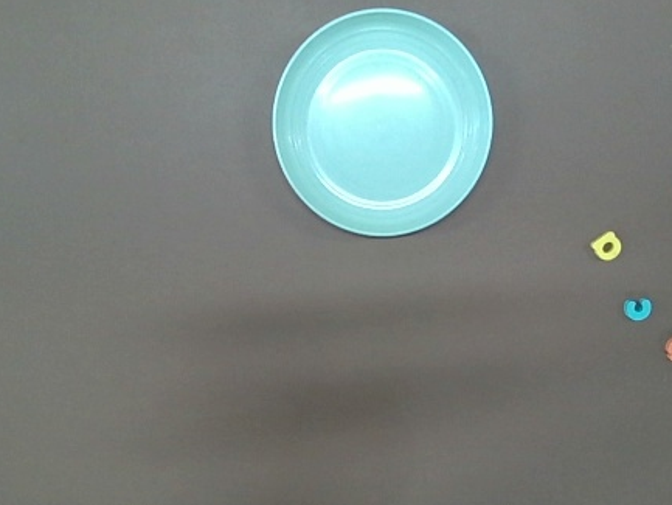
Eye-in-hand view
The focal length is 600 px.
Tell me the distance from the viewpoint to the green plate at <382, 121>. (in millimetres) Number only.
556
Can you estimate how wide the green plate at <382, 121> actually is, in millimetres? Number only.
199
